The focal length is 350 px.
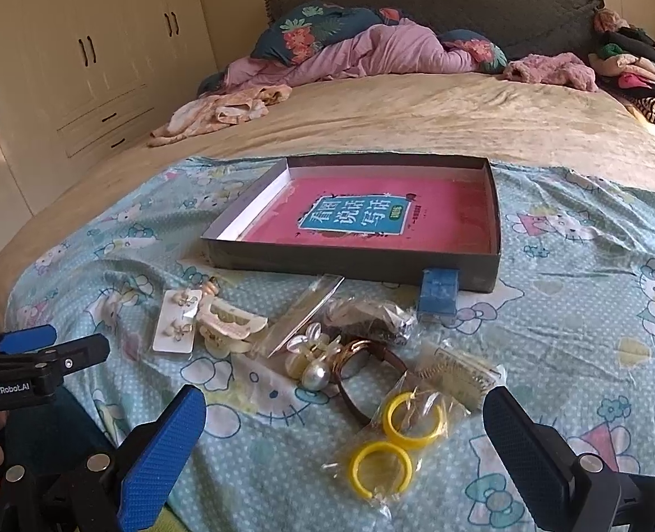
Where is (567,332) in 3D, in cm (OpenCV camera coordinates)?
(19.1, 5.0, 22.1)

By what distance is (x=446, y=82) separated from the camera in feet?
3.694

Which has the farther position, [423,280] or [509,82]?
[509,82]

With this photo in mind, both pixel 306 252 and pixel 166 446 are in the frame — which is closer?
pixel 166 446

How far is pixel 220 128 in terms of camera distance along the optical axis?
3.371 ft

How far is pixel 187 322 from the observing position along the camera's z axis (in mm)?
290

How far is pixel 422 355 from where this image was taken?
232mm

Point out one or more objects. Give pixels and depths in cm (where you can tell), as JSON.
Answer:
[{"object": "pink quilt", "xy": [376, 50], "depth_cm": 132.0}, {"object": "white earring card", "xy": [176, 322], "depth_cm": 28.9}, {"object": "brown bracelet", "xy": [364, 369]}, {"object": "small blue box", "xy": [438, 291], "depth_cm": 25.6}, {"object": "cream hair clip", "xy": [230, 324], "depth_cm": 27.6}]

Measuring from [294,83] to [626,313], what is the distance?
1571mm

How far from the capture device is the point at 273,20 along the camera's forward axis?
1.969 metres

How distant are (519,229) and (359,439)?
28.7 centimetres

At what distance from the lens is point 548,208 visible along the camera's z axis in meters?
0.366

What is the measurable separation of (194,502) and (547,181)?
0.550 m

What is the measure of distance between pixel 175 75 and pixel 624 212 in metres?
2.920

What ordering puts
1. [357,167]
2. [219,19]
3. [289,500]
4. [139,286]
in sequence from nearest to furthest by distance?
1. [289,500]
2. [139,286]
3. [357,167]
4. [219,19]

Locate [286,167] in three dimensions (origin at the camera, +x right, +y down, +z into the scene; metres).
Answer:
(-0.064, -0.154, 0.521)

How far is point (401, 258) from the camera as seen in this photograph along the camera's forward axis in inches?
11.21

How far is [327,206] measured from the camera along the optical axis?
0.438 m
